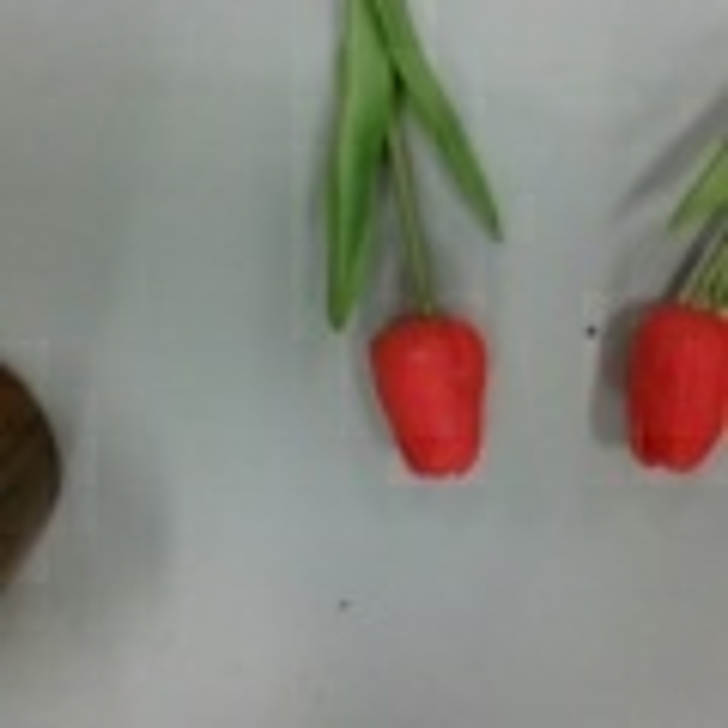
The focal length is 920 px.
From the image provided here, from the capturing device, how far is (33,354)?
277 millimetres

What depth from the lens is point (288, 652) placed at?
314 millimetres

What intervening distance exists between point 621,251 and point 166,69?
136mm

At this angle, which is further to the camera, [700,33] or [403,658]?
[403,658]

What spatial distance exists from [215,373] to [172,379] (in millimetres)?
13

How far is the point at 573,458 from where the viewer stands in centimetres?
28.9

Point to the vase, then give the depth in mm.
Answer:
(21, 470), 261 mm

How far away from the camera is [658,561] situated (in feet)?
0.986

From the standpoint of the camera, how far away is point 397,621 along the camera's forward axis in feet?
1.015

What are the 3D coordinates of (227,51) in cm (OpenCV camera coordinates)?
(-4.4, -9.1, 24.9)

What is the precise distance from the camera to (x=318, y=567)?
0.302 m

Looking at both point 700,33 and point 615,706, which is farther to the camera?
point 615,706

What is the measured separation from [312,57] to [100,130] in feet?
0.203

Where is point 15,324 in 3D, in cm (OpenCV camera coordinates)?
(-11.2, -2.0, 27.4)

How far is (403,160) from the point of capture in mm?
254

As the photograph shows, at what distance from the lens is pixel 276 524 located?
297 mm

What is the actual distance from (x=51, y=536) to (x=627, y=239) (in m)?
0.202
